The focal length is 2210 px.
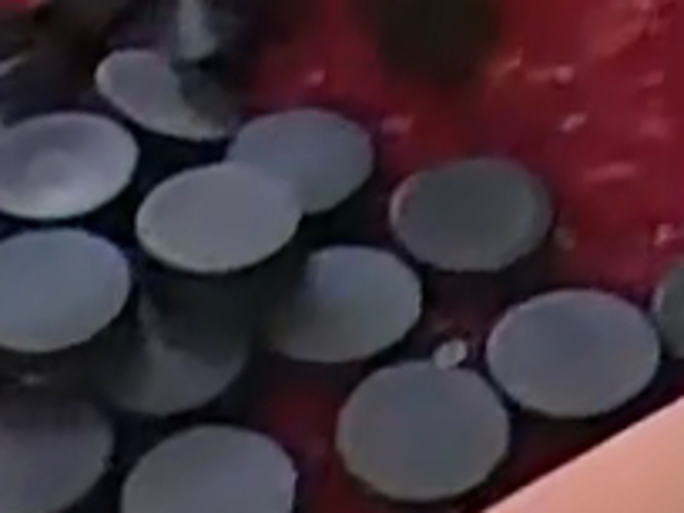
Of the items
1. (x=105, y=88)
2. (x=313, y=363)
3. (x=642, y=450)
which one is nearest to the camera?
(x=642, y=450)

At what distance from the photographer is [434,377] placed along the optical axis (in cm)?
42.1

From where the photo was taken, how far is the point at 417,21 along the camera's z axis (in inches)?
19.15

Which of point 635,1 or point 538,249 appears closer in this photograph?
point 538,249

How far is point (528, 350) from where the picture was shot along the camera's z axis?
42.9 cm

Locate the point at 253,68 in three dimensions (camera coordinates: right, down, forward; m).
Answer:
(-0.020, -0.042, 0.493)

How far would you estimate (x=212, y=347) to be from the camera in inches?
16.82

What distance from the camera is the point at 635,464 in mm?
334

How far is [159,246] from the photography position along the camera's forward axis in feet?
1.44

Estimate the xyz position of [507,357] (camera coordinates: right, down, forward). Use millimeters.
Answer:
(32, 20, 428)

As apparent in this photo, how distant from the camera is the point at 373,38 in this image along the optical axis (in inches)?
19.24

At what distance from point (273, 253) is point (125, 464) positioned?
54 millimetres

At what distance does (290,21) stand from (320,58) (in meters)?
0.01

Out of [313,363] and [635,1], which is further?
[635,1]

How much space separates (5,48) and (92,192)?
55mm

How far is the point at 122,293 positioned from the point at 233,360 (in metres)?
0.03

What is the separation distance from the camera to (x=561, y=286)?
44.0cm

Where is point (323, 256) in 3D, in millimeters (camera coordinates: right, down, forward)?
(-4, 0, 439)

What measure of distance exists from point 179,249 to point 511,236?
0.223 feet

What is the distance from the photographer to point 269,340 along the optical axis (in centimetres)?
42.9

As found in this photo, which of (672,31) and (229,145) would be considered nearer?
(229,145)

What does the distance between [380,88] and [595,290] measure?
0.08 m

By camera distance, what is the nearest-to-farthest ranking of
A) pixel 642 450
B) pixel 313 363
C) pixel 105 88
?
pixel 642 450 → pixel 313 363 → pixel 105 88
